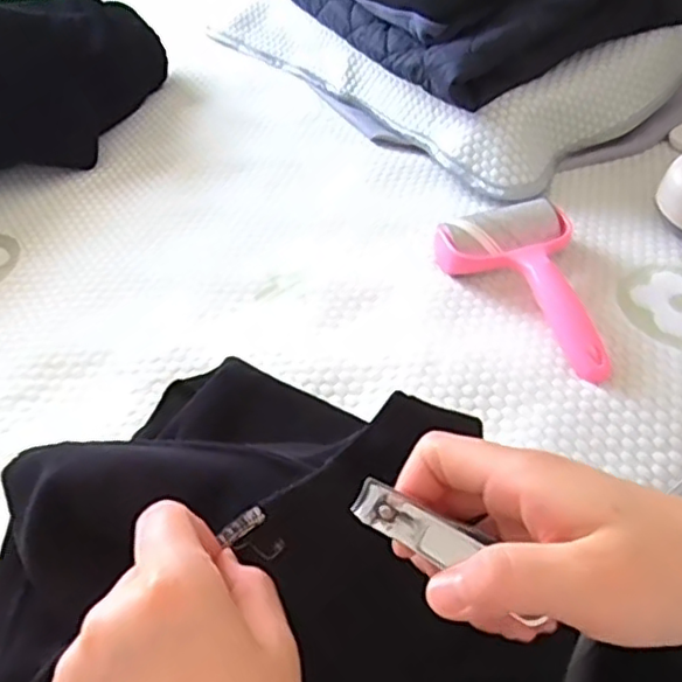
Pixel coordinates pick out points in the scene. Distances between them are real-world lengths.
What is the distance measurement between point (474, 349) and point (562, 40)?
15.05 inches

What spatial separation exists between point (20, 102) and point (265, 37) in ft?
1.20

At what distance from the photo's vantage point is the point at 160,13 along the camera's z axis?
3.888ft

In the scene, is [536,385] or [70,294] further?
[70,294]

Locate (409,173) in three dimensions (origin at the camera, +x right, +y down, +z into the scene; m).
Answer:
(0.075, -0.185, 0.787)

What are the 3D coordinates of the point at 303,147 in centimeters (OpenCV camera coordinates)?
(-4.4, -22.7, 84.0)

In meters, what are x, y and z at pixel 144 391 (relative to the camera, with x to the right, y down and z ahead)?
(-0.150, 0.038, 0.566)

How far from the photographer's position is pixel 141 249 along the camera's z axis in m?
0.70

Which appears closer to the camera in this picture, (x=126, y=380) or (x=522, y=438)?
(x=522, y=438)

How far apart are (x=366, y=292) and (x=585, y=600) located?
42.5 cm

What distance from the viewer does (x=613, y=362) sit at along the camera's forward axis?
0.56 m

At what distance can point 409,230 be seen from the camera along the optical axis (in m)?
0.71

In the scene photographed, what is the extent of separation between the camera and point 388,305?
620mm

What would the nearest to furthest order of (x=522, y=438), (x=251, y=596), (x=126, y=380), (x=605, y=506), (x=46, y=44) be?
1. (x=605, y=506)
2. (x=251, y=596)
3. (x=522, y=438)
4. (x=126, y=380)
5. (x=46, y=44)

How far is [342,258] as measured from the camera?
2.233 ft

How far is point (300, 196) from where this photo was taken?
771 millimetres

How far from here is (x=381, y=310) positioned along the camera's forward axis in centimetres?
61.6

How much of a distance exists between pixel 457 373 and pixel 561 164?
340 millimetres

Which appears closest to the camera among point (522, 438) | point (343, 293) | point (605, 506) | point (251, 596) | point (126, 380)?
point (605, 506)

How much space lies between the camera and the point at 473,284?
62.9 centimetres

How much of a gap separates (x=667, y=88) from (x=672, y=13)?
0.256 feet

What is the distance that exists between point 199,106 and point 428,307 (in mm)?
504

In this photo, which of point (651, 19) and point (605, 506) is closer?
point (605, 506)
